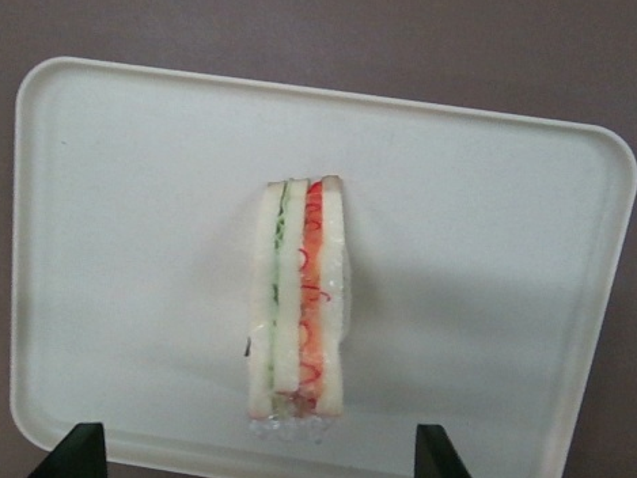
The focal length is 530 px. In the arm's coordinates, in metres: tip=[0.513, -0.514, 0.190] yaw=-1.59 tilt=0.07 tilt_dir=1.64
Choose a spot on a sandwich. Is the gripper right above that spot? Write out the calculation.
Sandwich: pixel (303, 298)
Where the gripper would land: (296, 319)
Gap right in the image ≈ 0.004 m
Gap up in the image ≈ 0.011 m
Image right, in the arm's axes = (cos(yaw), sin(yaw)) = (cos(-1.59), sin(-1.59)) = (-0.019, -1.000)
Image up, in the arm's axes = (-sin(yaw), cos(yaw)) = (1.000, -0.019)
Move = gap right × image right + gap up × image up = 0.004 × (-0.019, -1.000) + 0.011 × (1.000, -0.019) = (0.011, -0.004) m
Goal = tip + move = (0.513, -0.514) + (0.011, -0.004) = (0.524, -0.518) m
Distance to move = √(0.011² + (-0.004)²) = 0.012 m
Lined up (within 0.02 m)? 0.012 < 0.02, so yes
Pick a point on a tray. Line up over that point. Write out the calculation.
Tray: pixel (139, 189)
Where the gripper would land: (296, 319)
Gap right in the image ≈ -0.105 m
Gap up in the image ≈ 0.069 m
Image right, in the arm's axes = (cos(yaw), sin(yaw)) = (cos(-1.59), sin(-1.59)) = (-0.019, -1.000)
Image up, in the arm's axes = (-sin(yaw), cos(yaw)) = (1.000, -0.019)
Move = gap right × image right + gap up × image up = -0.105 × (-0.019, -1.000) + 0.069 × (1.000, -0.019) = (0.071, 0.104) m
Goal = tip + move = (0.513, -0.514) + (0.071, 0.104) = (0.584, -0.410) m
Distance to move = √(0.071² + 0.104²) = 0.126 m
Already lined up (within 0.02 m)? 0.126 ≥ 0.02, so no
